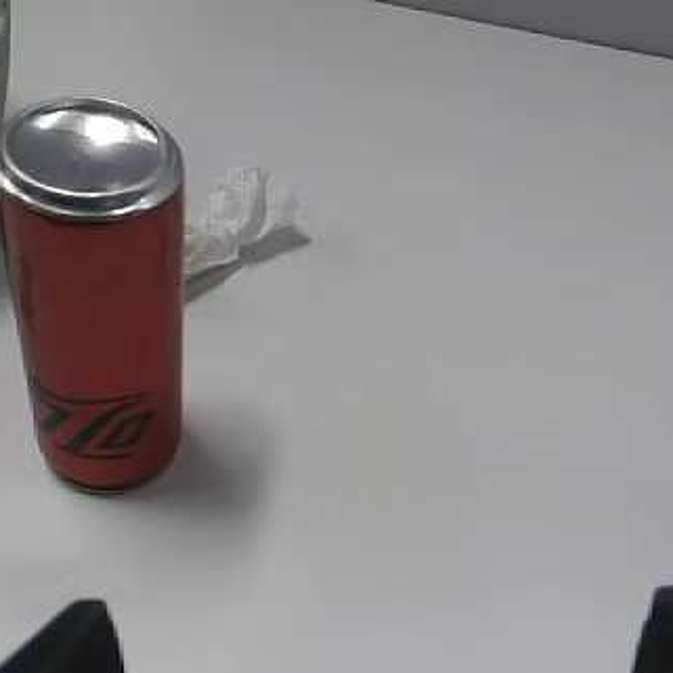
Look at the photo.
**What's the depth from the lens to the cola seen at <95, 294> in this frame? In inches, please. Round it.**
12 inches.

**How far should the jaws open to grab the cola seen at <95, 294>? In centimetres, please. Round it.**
5 centimetres.

